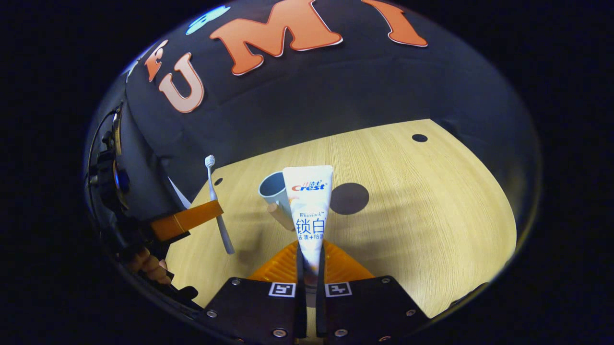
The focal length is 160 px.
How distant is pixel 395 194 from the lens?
0.28m

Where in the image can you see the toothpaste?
[309, 211]

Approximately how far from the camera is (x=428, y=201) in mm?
228

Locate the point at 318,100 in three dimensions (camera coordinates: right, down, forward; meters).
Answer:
(0.036, -0.285, 0.450)

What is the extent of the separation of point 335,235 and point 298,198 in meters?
0.19

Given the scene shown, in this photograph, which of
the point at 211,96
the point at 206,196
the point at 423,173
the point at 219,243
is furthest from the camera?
the point at 206,196

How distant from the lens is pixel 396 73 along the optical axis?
30.9 cm

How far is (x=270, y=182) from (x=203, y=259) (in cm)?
33.1

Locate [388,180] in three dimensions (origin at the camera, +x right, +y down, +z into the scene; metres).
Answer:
(0.183, 0.009, 0.315)

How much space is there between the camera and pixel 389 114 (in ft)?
1.48

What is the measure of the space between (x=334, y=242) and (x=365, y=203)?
0.11 meters

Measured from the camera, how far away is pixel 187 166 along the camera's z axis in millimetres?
683

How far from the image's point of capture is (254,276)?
79mm

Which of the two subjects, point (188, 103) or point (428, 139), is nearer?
point (428, 139)

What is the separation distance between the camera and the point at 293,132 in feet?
1.85

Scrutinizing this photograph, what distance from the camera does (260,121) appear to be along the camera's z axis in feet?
1.74

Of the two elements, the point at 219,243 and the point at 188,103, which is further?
the point at 188,103
